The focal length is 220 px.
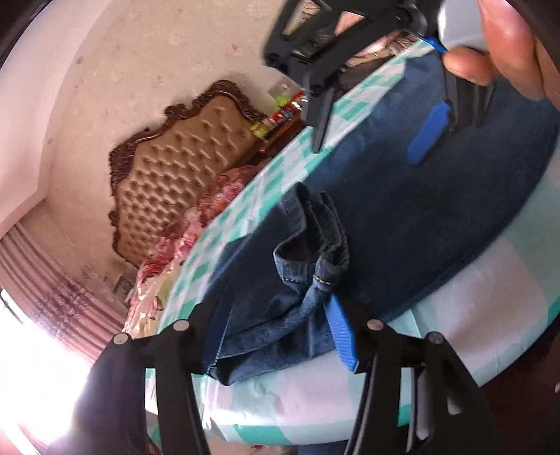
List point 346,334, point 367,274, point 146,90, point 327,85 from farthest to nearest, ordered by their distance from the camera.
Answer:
point 146,90 > point 367,274 > point 327,85 > point 346,334

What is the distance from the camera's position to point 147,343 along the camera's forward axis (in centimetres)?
6.3

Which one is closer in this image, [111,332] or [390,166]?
[390,166]

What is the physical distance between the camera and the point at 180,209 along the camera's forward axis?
1.726m

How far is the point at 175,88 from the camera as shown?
123.8cm

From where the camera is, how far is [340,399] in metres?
0.088

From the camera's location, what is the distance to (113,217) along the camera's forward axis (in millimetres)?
1743

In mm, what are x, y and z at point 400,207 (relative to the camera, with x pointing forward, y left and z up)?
(129, -82, 16)

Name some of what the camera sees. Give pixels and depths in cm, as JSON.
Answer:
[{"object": "tufted headboard", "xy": [182, 164], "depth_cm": 151.0}]

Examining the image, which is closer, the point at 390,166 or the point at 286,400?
the point at 286,400

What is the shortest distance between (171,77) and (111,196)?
1289 millimetres

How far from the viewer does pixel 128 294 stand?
210.6 cm

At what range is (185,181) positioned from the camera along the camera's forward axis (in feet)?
5.208

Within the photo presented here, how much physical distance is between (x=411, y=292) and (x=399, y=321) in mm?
16

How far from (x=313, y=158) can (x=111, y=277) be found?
9.413 ft

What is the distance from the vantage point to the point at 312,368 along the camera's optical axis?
0.114m

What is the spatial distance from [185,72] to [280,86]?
72.9 cm

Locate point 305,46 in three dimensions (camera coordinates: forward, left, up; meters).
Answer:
(0.076, -0.013, 0.090)
